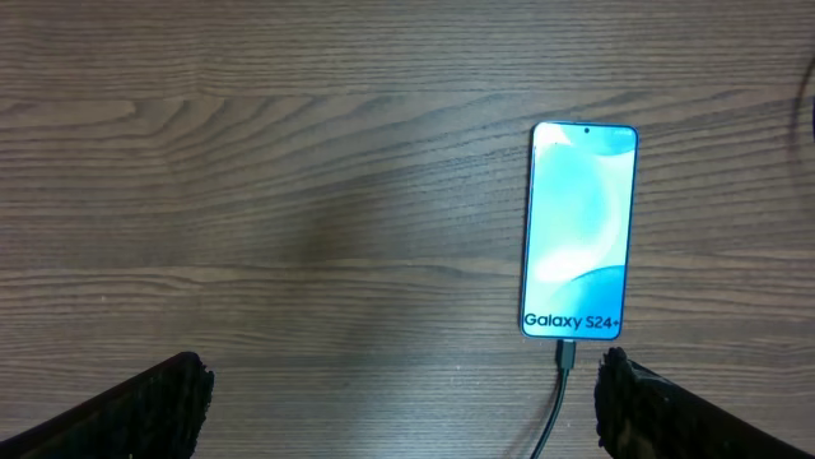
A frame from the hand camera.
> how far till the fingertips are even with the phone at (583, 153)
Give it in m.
Approx. 0.219 meters.
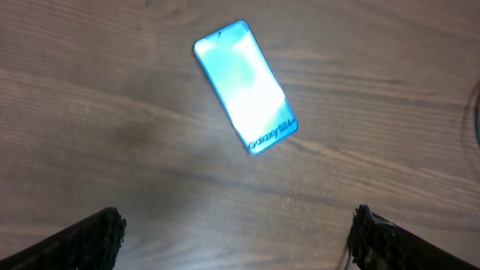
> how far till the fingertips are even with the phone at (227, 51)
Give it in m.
Approx. 0.241 meters.
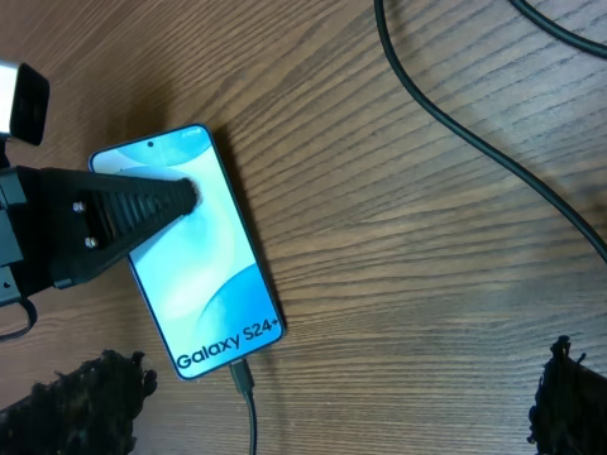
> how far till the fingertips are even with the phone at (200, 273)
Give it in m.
Approx. 0.164 meters.
